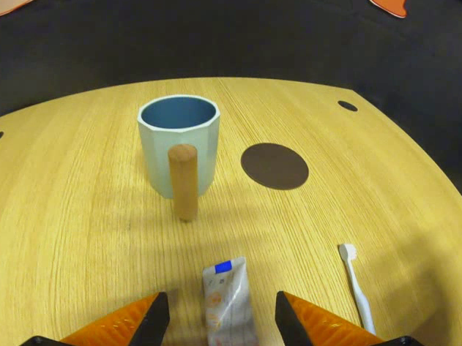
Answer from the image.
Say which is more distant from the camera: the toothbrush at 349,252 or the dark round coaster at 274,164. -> The dark round coaster.
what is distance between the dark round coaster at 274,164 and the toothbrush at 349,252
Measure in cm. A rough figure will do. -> 15 cm.
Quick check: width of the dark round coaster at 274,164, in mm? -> 89 mm.
